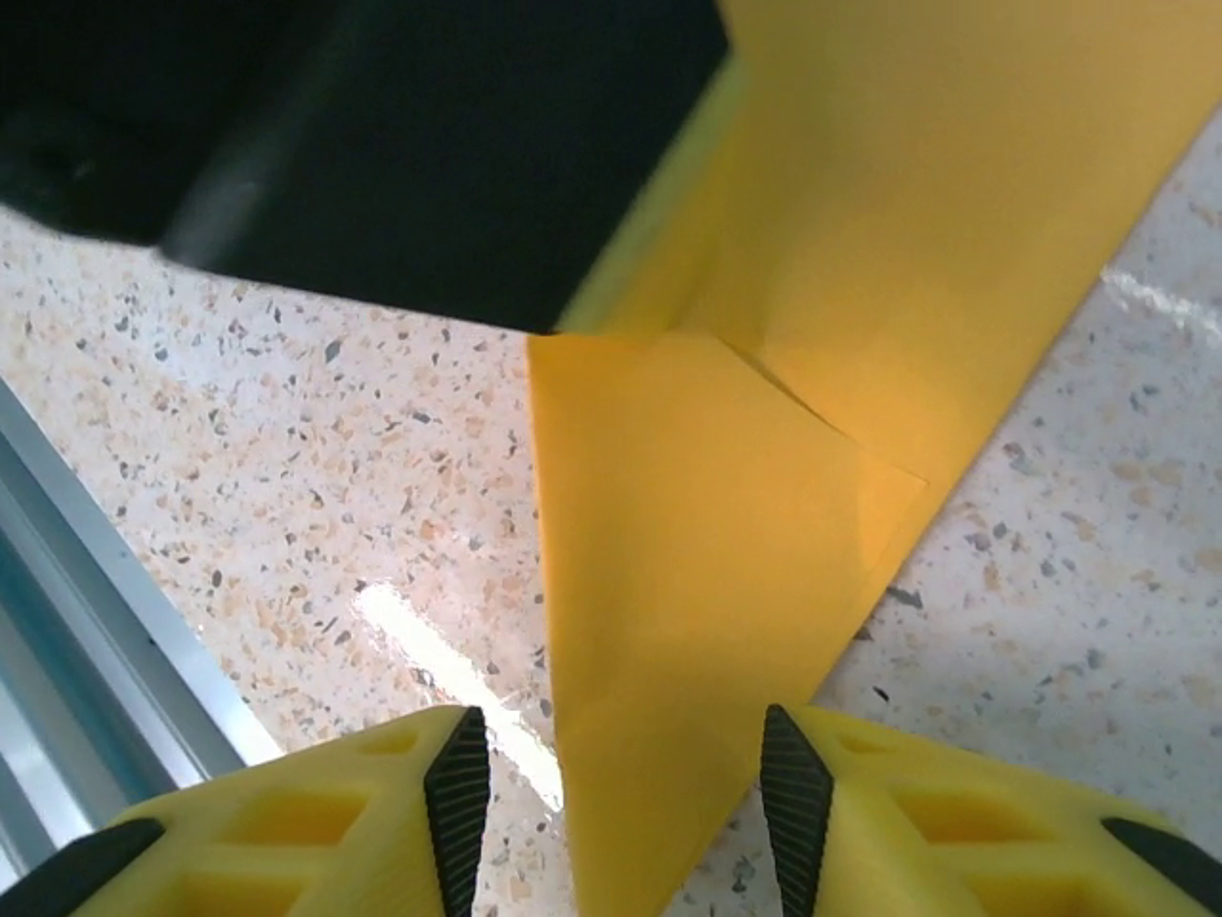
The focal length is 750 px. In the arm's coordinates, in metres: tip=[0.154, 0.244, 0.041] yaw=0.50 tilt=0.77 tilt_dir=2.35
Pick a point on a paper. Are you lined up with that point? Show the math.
Paper: pixel (944, 161)
Where the gripper would land if it went straight down: (675, 727)
Error right in the image ≈ 0.053 m
Error up in the image ≈ 0.097 m
Image right, in the arm's axes = (cos(yaw), sin(yaw)) = (cos(0.50), sin(0.50)) = (0.878, 0.479)
Image up, in the arm's axes = (-sin(yaw), cos(yaw)) = (-0.479, 0.878)
Move = error right * image right + error up * image up = 0.053 * (0.878, 0.479) + 0.097 * (-0.479, 0.878) = (0.000, 0.111) m
New position = tip + move = (0.154, 0.244) + (0.000, 0.111) = (0.154, 0.355) m
Length of the move = sqrt(0.000^2 + 0.111^2) = 0.111 m
Lined up (within 0.02 m)? 0.111 >= 0.02, so no
